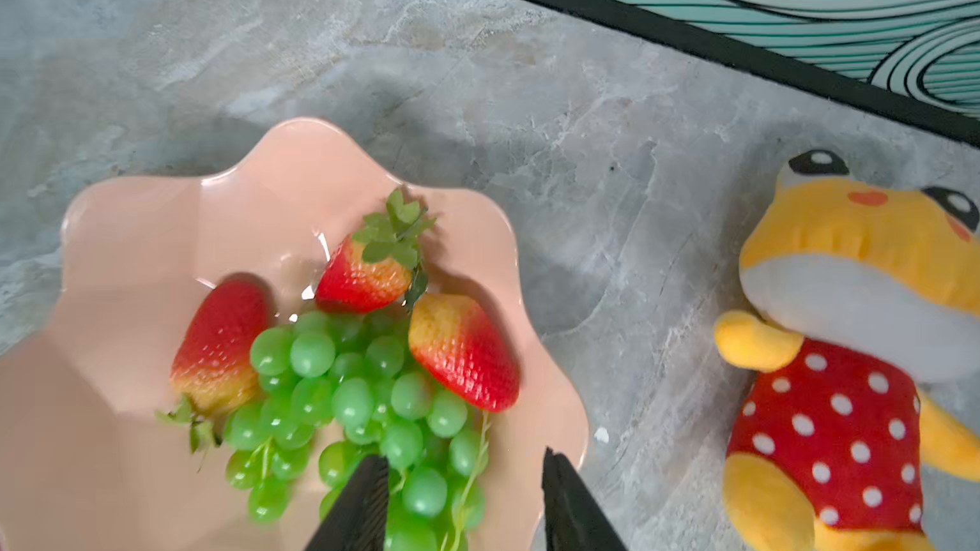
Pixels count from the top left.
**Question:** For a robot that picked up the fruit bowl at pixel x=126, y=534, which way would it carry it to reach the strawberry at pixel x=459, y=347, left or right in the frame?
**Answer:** Right

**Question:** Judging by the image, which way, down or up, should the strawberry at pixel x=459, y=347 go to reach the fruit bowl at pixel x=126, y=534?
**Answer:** Down

